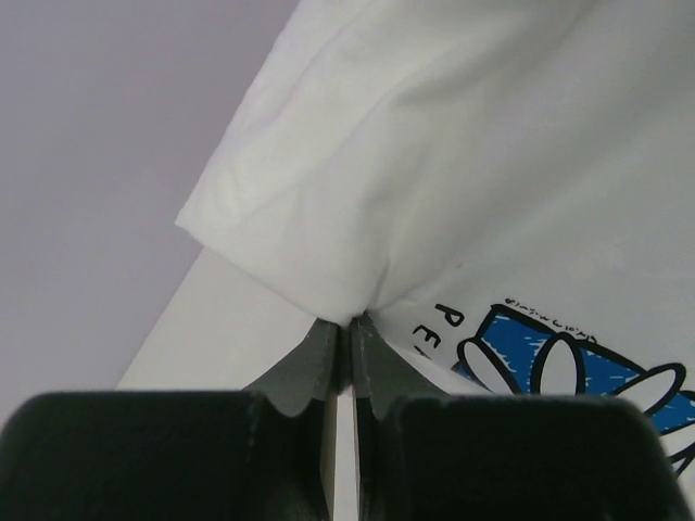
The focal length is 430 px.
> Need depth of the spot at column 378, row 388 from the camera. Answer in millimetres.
Roughly 79 millimetres from the viewpoint.
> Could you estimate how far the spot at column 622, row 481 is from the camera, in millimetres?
Approximately 30 millimetres.
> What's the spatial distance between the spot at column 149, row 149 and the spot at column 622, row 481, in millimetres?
I get 449 millimetres.
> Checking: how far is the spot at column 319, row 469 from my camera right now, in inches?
The spot at column 319, row 469 sits about 2.6 inches away.
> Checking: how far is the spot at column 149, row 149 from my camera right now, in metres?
Depth: 0.405 metres.
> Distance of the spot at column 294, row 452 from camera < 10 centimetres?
Yes.
